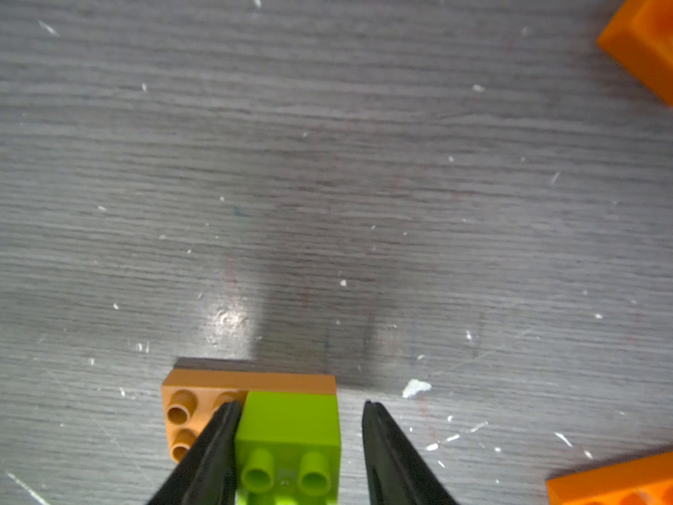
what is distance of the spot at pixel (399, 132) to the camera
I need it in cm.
About 8.8 centimeters.
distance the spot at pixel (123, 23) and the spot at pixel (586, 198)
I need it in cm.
About 14.7 centimeters.
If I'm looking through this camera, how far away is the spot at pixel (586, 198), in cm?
About 9.6 centimeters.
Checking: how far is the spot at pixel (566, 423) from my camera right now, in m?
About 0.117 meters.
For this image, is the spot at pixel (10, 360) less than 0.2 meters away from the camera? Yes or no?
Yes.
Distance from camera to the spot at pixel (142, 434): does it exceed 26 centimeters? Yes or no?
No.
